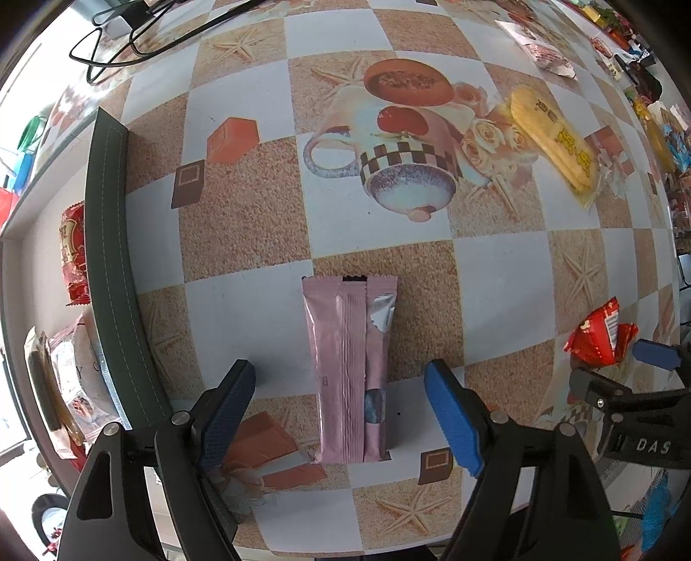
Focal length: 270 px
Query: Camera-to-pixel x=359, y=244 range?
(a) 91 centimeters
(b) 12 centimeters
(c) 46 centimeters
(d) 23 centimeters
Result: (b)
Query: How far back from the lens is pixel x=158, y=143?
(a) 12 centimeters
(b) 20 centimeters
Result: (a)
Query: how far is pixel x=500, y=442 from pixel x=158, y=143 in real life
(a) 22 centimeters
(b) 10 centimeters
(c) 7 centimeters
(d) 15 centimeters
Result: (a)
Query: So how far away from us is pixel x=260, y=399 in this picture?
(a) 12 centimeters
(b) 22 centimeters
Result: (a)
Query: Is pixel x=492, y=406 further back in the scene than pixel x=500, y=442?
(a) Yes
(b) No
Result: (a)
